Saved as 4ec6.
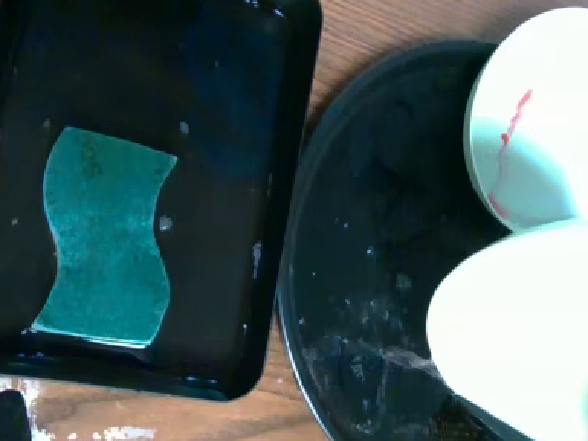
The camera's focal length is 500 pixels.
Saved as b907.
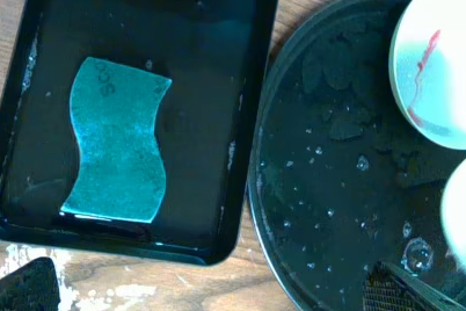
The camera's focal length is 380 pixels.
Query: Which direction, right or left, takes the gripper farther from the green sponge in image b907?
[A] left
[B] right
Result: B
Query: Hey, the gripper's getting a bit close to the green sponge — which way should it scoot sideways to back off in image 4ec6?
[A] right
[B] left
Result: A
